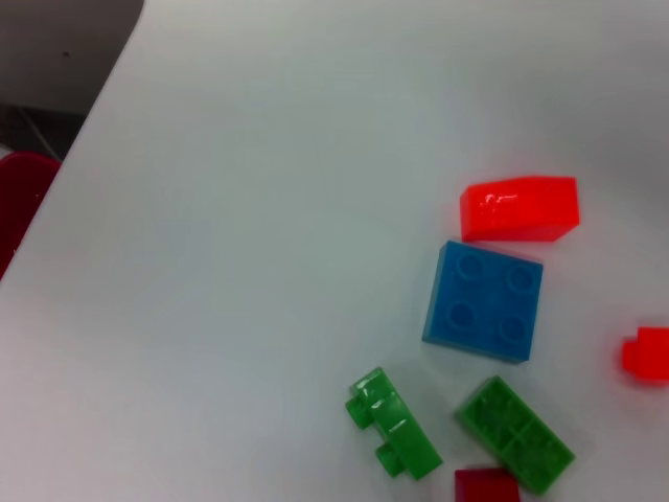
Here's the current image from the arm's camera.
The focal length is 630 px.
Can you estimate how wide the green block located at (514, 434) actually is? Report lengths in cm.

1.7 centimetres

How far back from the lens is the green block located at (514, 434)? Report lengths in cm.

18.2 centimetres

